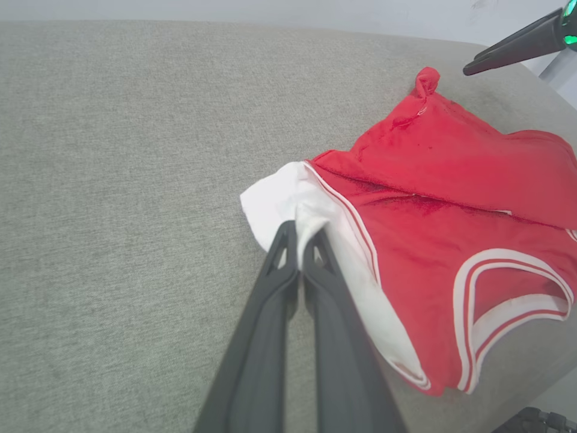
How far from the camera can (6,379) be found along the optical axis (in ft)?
0.518

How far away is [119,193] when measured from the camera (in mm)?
214

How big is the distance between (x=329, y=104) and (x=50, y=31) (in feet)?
0.998

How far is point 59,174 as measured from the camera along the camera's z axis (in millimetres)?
215

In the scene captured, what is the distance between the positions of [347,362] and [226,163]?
207mm

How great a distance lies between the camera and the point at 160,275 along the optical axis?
193 mm

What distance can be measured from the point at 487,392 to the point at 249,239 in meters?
0.207

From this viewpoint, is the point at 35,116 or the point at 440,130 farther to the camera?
the point at 440,130

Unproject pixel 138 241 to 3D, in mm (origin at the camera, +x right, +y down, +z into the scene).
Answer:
(-97, 16, 200)

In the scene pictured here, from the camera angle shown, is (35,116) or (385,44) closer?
(35,116)

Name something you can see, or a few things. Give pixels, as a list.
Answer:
- white sleeve [283, 198]

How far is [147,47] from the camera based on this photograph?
317 millimetres

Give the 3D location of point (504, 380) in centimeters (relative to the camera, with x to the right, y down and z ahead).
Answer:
(16.4, 12.5, 20.8)

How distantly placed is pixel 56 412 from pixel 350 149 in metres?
0.270

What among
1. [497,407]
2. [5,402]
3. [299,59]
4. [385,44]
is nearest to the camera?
[5,402]

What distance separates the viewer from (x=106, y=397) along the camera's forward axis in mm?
162

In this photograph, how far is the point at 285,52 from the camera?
35.6cm

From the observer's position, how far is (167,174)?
22.8cm
